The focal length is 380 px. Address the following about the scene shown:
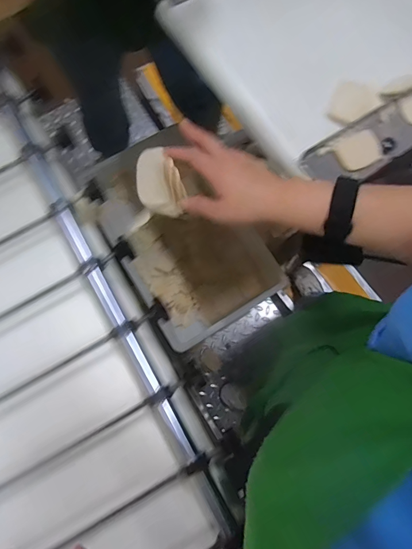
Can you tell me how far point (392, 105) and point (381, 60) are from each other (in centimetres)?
40.1

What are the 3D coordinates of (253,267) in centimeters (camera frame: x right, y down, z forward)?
(15.7, -2.5, 125.0)

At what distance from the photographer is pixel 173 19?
2.204 feet

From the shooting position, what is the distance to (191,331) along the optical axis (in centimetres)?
118.9

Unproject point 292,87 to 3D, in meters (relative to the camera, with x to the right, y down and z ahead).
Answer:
(0.222, -0.486, 0.966)

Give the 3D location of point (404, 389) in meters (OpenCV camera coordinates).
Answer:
(0.112, 0.065, 0.216)

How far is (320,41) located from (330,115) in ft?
1.39

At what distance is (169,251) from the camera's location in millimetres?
1228

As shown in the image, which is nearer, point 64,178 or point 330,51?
point 64,178

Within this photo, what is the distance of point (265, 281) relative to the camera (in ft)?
4.11

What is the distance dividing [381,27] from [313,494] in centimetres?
105.9

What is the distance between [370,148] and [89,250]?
18.76 inches

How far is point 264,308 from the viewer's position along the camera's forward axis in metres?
1.41

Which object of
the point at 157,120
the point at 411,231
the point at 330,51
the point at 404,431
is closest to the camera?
the point at 404,431

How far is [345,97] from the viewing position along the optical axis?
637mm

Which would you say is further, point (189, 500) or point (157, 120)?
point (157, 120)

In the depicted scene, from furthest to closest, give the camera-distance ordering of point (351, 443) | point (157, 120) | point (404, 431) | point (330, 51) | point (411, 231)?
point (157, 120) > point (330, 51) > point (411, 231) > point (351, 443) > point (404, 431)

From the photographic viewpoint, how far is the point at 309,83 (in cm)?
97.1

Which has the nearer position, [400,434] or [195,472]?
[400,434]

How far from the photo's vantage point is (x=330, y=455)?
233mm

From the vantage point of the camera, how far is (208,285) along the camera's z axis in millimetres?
1243

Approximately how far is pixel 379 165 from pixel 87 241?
0.48m

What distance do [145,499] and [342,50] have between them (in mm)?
1051
